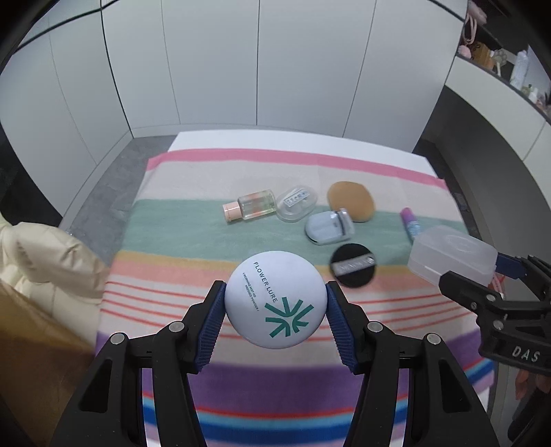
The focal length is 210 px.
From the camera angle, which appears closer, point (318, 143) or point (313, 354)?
point (313, 354)

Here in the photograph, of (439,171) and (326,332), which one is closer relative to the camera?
(326,332)

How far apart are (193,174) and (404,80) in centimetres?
102.9

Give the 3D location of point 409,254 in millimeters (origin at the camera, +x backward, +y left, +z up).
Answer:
(-241, -182, -29)

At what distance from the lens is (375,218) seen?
0.879 feet

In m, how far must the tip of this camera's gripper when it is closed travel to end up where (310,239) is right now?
0.125

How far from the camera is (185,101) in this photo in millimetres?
926

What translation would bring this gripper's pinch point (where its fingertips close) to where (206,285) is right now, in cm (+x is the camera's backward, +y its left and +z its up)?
(-7.8, 7.0, -2.1)

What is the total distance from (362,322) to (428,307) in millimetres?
207

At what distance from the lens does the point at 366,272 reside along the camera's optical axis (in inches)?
8.48

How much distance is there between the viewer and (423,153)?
48.02 inches

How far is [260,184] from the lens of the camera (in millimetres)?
288

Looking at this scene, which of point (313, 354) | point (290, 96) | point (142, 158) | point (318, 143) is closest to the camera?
point (313, 354)

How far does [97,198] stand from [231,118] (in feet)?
2.875

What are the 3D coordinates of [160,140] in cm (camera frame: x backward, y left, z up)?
(-110.1, 71.6, 57.8)

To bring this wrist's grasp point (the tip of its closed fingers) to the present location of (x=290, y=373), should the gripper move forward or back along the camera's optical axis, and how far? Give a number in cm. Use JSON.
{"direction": "forward", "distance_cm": 3.6}

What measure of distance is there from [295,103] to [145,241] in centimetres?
97.6

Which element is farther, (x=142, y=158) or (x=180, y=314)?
(x=142, y=158)

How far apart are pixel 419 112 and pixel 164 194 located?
1180mm

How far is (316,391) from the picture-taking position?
0.156 meters

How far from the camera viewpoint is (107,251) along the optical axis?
0.705 m

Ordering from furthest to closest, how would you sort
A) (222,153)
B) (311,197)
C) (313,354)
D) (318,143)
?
(318,143) > (222,153) > (311,197) > (313,354)

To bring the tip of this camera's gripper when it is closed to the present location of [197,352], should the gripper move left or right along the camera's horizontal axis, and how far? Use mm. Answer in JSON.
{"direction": "left", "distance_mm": 27}

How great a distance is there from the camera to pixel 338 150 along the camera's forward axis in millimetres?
347

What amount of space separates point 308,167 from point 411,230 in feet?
0.594

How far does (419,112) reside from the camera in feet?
2.510

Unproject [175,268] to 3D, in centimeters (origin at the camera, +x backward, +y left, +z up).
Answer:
(-21.5, 11.0, -4.0)
